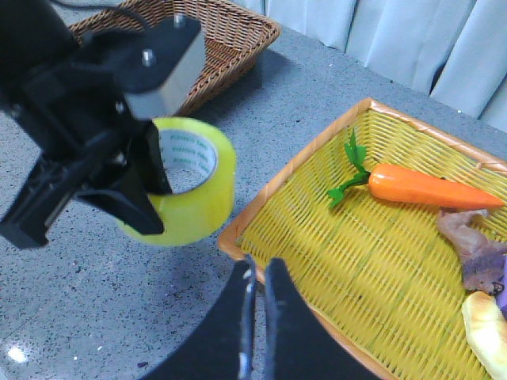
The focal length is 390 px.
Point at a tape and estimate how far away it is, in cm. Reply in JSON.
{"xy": [194, 146], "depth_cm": 33.8}
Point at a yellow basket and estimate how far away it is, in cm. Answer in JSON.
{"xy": [372, 265], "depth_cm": 40.6}
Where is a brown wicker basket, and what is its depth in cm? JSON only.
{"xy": [238, 33], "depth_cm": 63.2}
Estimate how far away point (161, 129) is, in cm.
33.1
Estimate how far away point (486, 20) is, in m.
0.49
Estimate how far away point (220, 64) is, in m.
0.61
